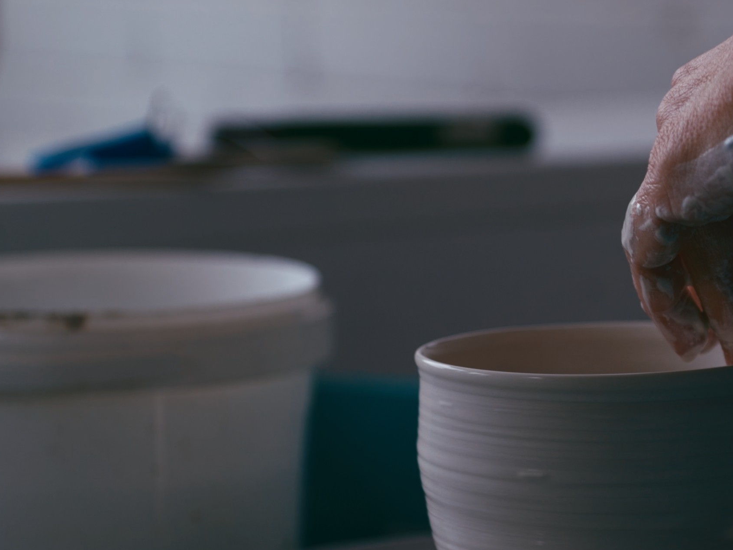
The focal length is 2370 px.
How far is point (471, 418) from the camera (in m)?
0.674
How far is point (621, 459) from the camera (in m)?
0.661
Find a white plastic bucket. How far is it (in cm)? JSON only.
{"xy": [77, 437], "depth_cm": 78.8}
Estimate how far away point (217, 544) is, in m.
0.816
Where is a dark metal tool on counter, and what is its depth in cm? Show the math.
Pixel: (378, 136)
Endpoints: (211, 136), (534, 133)
Apparent size = √((534 − 211)² + (136 − 133)²) = 323 px
Real size ≈ 16.4 cm
Depth = focal length × real size ÷ apparent size = 2370 × 16.4 ÷ 323 = 120.3 cm
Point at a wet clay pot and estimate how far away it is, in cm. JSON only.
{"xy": [602, 499], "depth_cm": 66.4}
